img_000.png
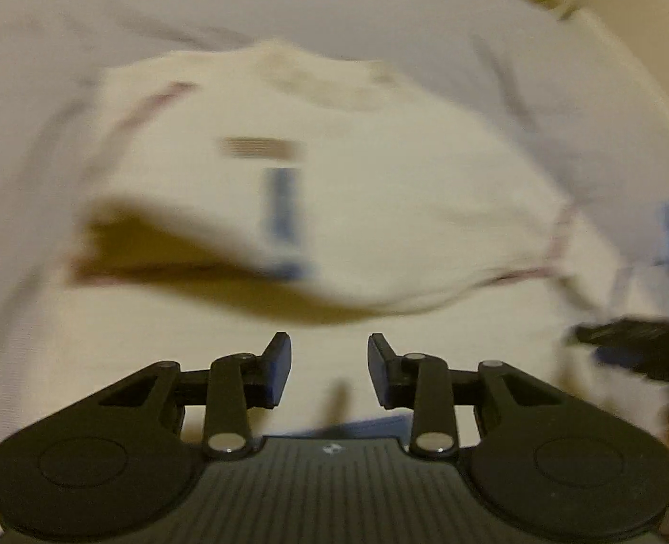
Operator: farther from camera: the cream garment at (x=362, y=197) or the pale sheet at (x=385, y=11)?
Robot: the pale sheet
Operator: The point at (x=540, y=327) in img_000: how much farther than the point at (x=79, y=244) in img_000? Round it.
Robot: about 10 centimetres
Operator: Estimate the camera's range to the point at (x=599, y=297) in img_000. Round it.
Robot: about 33 centimetres
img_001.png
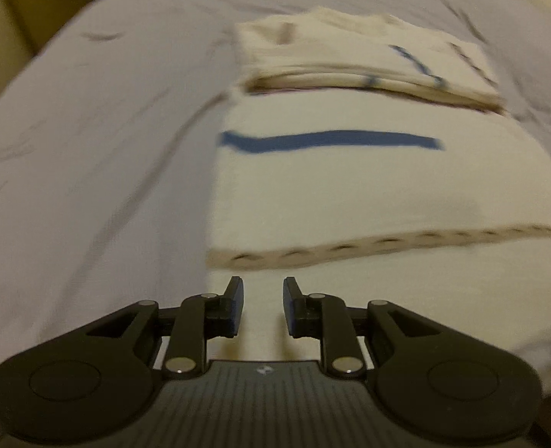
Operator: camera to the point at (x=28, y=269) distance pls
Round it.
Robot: about 21 centimetres
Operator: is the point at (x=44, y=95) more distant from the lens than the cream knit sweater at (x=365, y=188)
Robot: yep
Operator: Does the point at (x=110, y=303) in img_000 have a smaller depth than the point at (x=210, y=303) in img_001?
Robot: nope
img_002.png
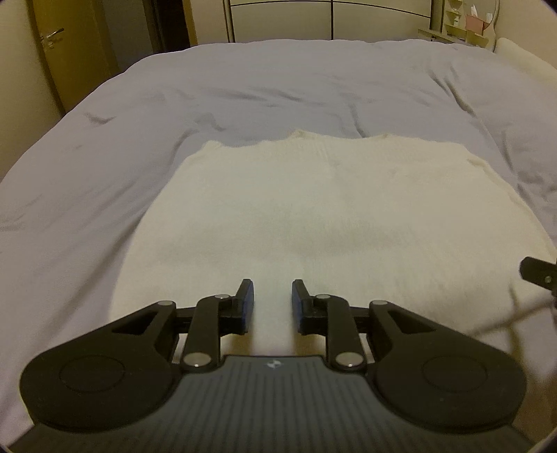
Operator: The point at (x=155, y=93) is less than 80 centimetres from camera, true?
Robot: yep
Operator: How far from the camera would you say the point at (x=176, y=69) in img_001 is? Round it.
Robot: about 34 centimetres
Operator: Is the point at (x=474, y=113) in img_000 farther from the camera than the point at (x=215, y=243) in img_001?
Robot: yep
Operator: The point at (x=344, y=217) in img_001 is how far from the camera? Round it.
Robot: about 22 centimetres
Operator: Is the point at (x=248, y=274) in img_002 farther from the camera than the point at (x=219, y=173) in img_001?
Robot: nope
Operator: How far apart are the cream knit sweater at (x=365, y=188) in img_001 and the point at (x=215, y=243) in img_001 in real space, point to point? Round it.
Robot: about 13 centimetres
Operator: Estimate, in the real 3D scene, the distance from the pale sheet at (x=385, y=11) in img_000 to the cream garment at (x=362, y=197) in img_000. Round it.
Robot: about 40 centimetres
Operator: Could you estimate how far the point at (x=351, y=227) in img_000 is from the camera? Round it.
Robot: about 25 centimetres
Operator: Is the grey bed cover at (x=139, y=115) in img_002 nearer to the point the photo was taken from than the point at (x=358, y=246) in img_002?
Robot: nope
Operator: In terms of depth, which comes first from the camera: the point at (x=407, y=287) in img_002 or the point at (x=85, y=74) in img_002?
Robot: the point at (x=407, y=287) in img_002
